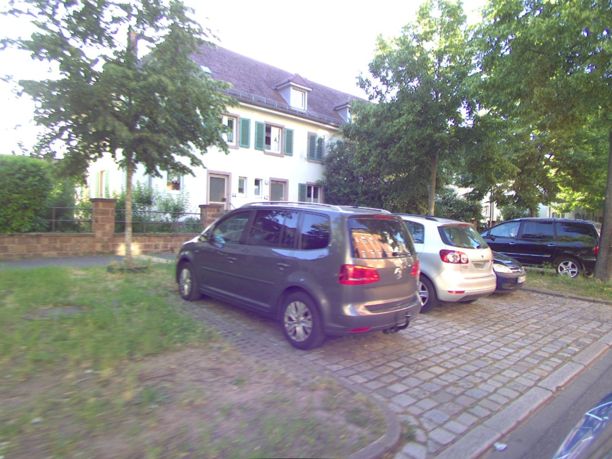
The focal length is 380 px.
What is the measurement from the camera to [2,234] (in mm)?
8930

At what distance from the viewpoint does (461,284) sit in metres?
6.07

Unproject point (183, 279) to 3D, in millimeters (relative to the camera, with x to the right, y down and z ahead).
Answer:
(-2058, 801, 6334)

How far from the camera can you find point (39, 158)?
10055 mm

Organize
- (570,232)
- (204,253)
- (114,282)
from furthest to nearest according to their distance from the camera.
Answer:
(570,232), (114,282), (204,253)

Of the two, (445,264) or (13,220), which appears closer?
(445,264)

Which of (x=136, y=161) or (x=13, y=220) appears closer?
(x=136, y=161)

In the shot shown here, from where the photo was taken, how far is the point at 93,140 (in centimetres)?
637

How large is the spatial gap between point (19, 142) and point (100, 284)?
264 centimetres

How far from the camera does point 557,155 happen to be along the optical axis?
67.7 ft

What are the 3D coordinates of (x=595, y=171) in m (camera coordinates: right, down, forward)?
(15.14, -2.95, 20.37)

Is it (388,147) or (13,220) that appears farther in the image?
(388,147)

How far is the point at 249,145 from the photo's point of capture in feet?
59.8

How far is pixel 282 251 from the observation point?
4609 mm

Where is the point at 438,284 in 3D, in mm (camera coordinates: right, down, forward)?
(2100, 838, 6129)

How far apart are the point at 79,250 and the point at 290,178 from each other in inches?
465

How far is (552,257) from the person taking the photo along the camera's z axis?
37.8 feet

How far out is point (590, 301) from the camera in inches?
312

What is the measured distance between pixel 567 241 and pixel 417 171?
246 inches

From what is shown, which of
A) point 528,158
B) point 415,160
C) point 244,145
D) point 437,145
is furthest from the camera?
point 528,158

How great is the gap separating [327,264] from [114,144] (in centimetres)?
511

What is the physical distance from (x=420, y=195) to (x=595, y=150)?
10.4m

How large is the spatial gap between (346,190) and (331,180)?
6.46ft
